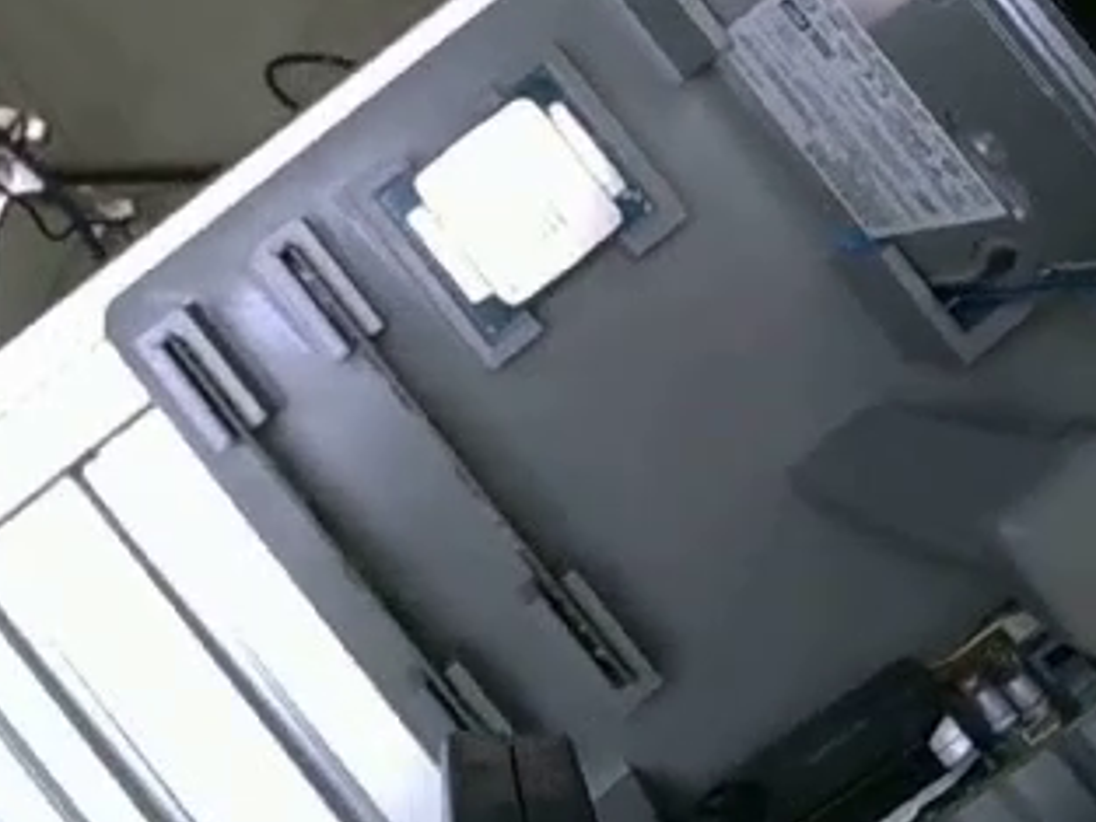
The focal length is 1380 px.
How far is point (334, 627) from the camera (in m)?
0.351
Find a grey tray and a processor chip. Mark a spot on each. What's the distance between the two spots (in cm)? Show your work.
Grey tray: at (751, 417), depth ≈ 35.6 cm
Processor chip: at (512, 201), depth ≈ 34.5 cm
Offset in the image plane ≈ 8.4 cm
Depth offset = 35.6 − 34.5 = 1.1 cm
Distance = √(offset in the image plane² + depth offset²) = √(8.4² + 1.1²) = 8.5 cm
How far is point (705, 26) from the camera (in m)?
0.324
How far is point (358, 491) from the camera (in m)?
0.354
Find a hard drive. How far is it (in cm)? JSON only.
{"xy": [926, 71], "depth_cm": 25.1}
